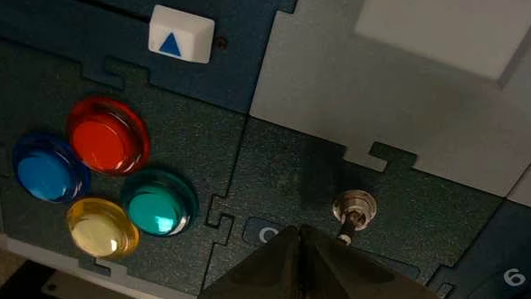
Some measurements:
**Would a 0.04m slot accommodate the top switch widthwise? (yes/no)**
Yes.

